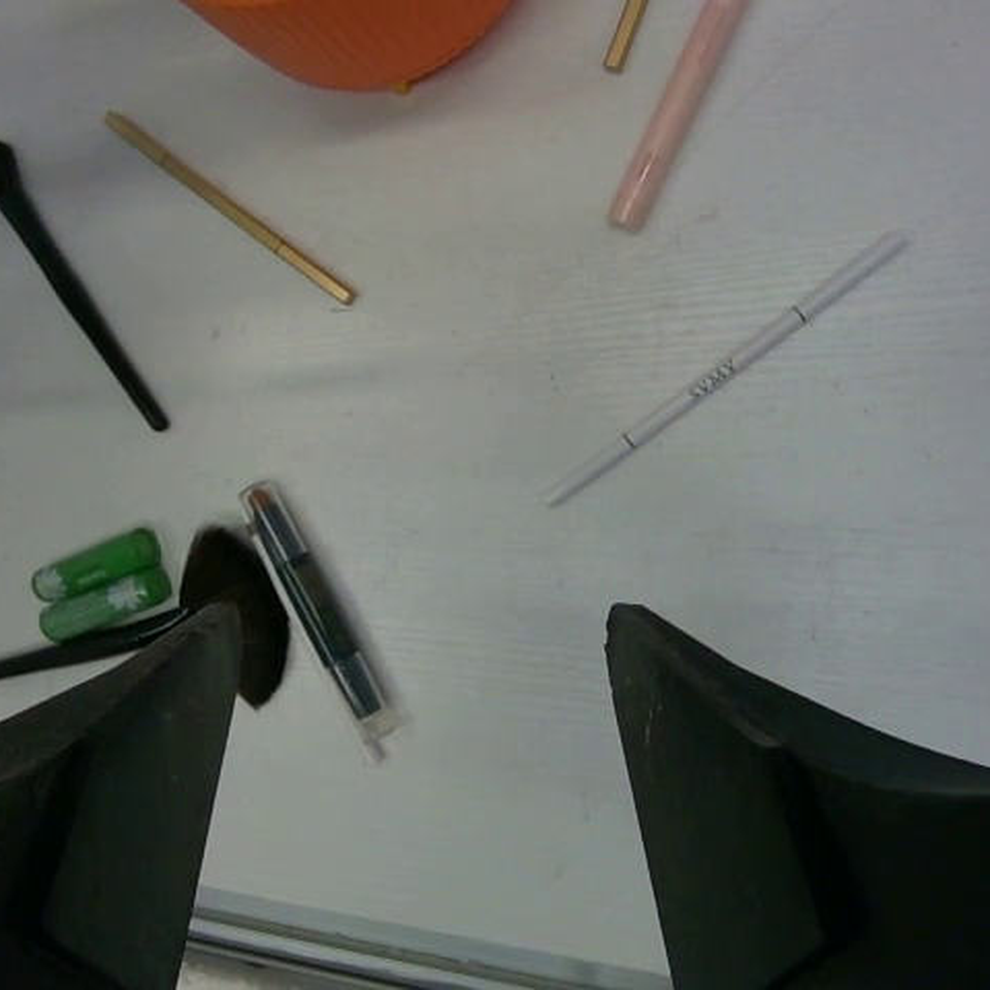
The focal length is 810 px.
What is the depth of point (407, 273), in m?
0.33
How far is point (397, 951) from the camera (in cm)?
36.0
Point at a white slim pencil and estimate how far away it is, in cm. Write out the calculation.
Location: (811, 308)
Opposite edges: (550, 502), (904, 236)
Span in pixels = √((904 − 550)² + (502 − 236)²) = 443 px
Actual span ≈ 15.3 cm
Distance from the camera = focal length × actual span ÷ span in pixels = 810 × 15.3 ÷ 443 = 28.0 cm
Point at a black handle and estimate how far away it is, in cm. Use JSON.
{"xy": [17, 211], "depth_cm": 38.8}
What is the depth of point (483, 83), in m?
0.32
